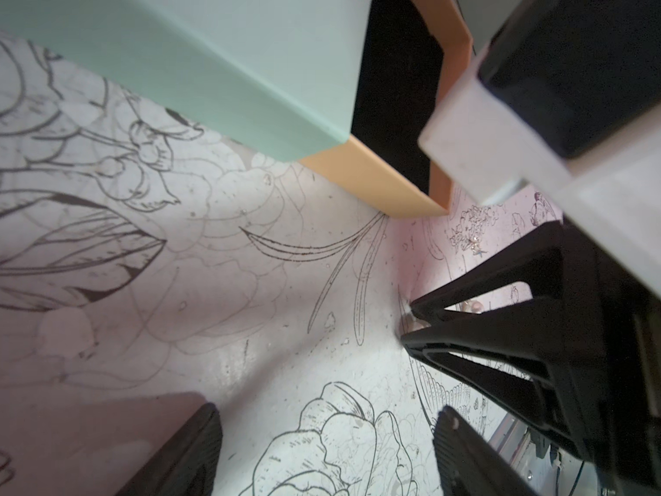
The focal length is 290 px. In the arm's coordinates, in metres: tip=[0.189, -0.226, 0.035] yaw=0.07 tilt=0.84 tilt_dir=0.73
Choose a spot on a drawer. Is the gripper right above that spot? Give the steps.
Drawer: at (378, 181)
Spot straight below the gripper: (281, 392)
Offset right in the picture ≈ 0.028 m
Offset up in the picture ≈ 0.078 m
Picture right, in the arm's axes = (cos(yaw), sin(yaw)) = (cos(0.07), sin(0.07)) = (0.998, 0.070)
Picture up, in the arm's axes = (-sin(yaw), cos(yaw)) = (-0.070, 0.998)
Move = offset right * picture right + offset up * picture up = 0.028 * (0.998, 0.070) + 0.078 * (-0.070, 0.998) = (0.022, 0.080) m
Goal = tip + move = (0.189, -0.226) + (0.022, 0.080) = (0.211, -0.146) m
Length of the move = sqrt(0.022^2 + 0.080^2) = 0.083 m
Lined up (within 0.02 m)? 0.083 >= 0.02, so no
